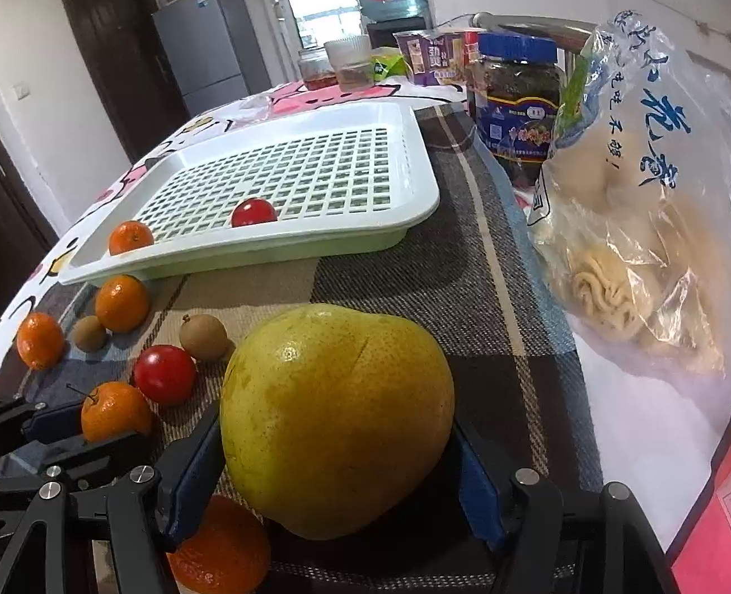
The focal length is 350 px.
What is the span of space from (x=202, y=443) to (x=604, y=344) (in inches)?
6.76

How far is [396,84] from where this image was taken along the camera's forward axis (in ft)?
1.732

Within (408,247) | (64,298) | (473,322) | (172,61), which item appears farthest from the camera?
(172,61)

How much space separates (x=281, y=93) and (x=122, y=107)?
1.613 m

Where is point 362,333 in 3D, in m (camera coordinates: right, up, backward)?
(-0.001, -0.009, -0.084)

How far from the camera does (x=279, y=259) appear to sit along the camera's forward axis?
209 millimetres

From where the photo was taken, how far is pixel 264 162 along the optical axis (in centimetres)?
32.1

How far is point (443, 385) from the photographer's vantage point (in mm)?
88

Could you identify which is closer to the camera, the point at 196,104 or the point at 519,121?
the point at 519,121

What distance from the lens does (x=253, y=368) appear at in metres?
0.081

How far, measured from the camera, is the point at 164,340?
0.179 m

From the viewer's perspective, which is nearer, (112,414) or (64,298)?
(112,414)

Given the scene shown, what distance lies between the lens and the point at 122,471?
0.106m

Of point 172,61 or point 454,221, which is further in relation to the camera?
point 172,61

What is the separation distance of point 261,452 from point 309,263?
5.74 inches

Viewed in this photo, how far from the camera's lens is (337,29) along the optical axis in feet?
7.433

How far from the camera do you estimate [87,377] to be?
6.57 inches

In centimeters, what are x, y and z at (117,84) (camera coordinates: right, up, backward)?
(-142.4, 131.9, -135.9)

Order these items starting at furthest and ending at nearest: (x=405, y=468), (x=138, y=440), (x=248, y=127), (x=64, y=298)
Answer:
(x=248, y=127)
(x=64, y=298)
(x=138, y=440)
(x=405, y=468)

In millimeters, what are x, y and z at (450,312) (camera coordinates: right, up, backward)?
(42, -7, -165)

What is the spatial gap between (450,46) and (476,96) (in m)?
0.355

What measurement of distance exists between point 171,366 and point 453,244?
0.167 m

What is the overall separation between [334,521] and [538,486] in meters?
0.053
